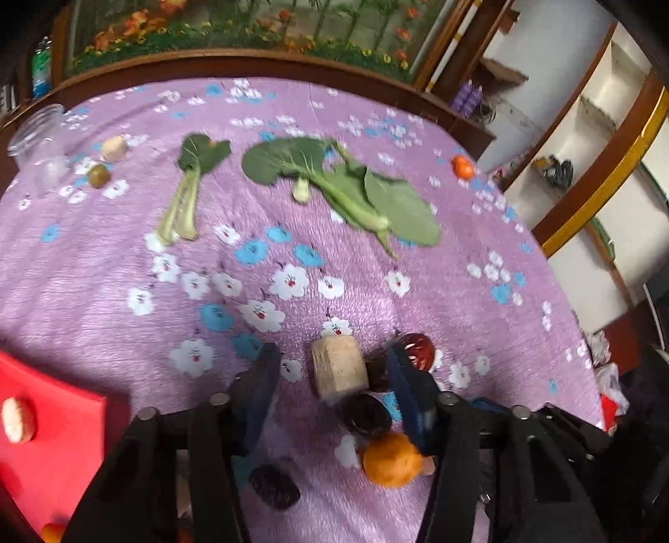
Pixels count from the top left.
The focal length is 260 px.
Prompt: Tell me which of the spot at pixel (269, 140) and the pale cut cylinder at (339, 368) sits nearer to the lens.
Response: the pale cut cylinder at (339, 368)

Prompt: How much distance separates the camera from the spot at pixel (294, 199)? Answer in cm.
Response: around 21.5 cm

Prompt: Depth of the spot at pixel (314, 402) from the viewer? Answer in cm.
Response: around 13.4 cm

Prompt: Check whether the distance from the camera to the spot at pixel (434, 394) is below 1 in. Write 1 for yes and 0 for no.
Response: 0

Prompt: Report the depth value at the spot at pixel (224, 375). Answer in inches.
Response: around 5.0 in

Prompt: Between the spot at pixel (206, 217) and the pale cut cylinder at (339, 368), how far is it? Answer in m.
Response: around 0.146 m

